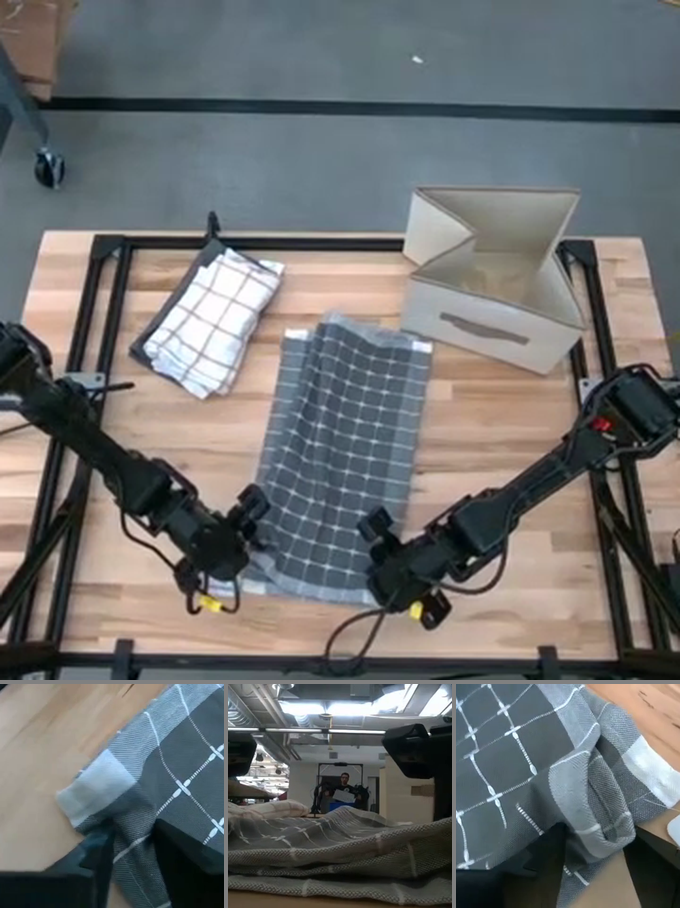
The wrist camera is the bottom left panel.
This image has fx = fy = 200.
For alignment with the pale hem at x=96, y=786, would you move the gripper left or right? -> left
